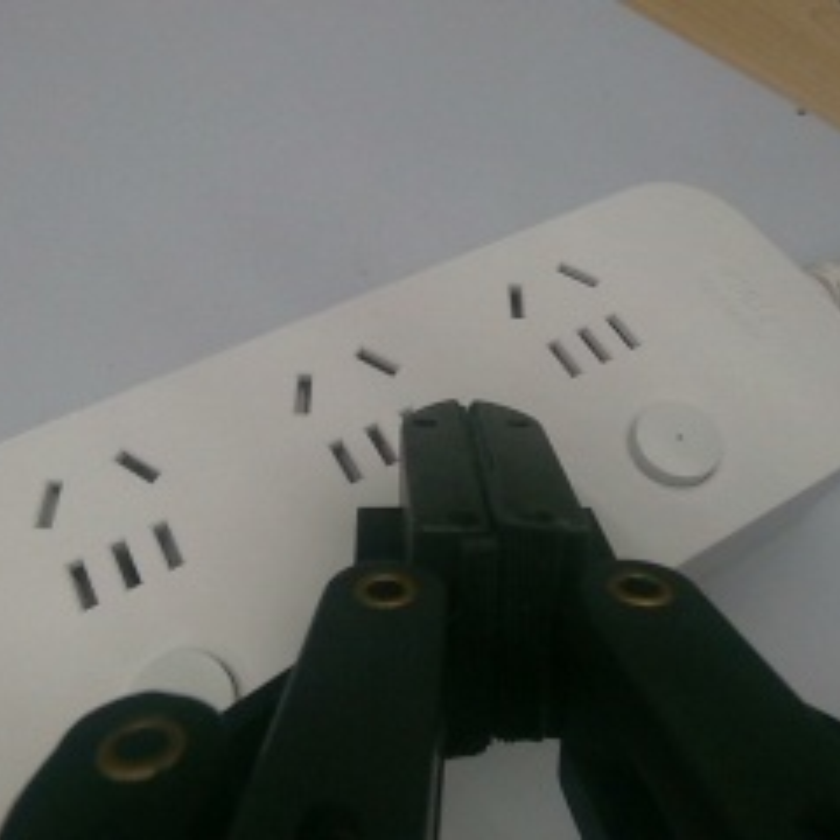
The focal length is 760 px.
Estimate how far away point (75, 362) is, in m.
0.161
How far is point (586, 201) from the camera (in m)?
0.190
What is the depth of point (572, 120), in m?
0.205
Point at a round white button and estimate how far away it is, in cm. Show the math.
Position in the image: (677, 439)
Opposite edges: (628, 444), (719, 444)
Size in the image = 719 - 628 = 91 px
Real size: about 1.5 cm
Depth = focal length * real size / size in the image = 760 * 1.5 / 91 = 12.5 cm
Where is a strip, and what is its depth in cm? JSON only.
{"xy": [162, 530], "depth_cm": 11.2}
